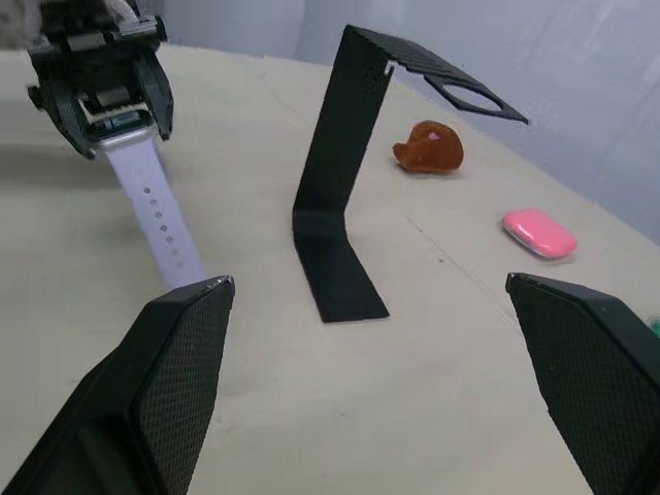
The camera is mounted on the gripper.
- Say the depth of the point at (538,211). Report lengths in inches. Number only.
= 19.4
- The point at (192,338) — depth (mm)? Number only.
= 75
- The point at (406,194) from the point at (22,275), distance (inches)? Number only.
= 14.6
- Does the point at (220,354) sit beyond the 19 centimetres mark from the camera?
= No
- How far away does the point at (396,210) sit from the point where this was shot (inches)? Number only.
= 17.2
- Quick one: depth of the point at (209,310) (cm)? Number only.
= 8.7
